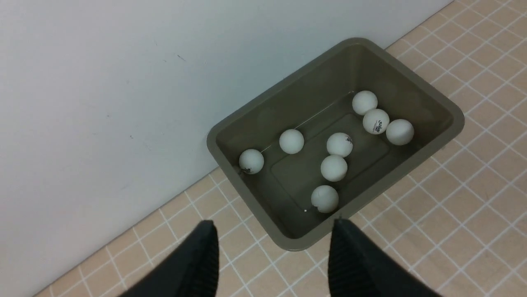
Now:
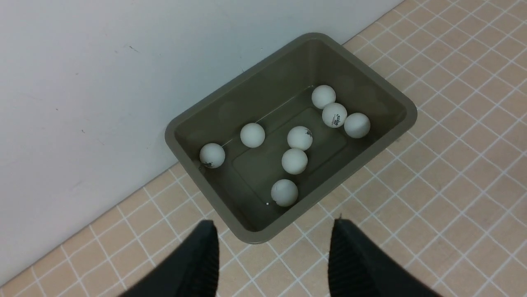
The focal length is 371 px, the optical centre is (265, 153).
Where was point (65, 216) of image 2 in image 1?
[111, 218]
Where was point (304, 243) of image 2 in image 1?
hidden
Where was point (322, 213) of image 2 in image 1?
[363, 222]
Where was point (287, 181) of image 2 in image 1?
[328, 188]
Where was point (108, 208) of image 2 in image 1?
[150, 211]
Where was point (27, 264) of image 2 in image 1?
[75, 262]
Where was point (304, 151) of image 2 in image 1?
[344, 158]
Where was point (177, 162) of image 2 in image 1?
[217, 167]
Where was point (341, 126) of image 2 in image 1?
[383, 133]
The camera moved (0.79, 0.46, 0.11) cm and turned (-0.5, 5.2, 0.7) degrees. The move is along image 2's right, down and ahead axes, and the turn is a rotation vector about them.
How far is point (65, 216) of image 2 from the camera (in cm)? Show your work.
In image 1: (111, 218)
Lens distortion: small
With the camera's turn undone = (111, 218) rotated by (0.5, -5.2, -0.7) degrees = (71, 220)
Shift in x = 71 - 65 = 6 px, too small to triangulate
Depth by eye ≈ 54.6 cm
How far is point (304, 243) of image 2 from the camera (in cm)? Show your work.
In image 1: hidden, so can't triangulate
Depth by eye ≈ 53.4 cm
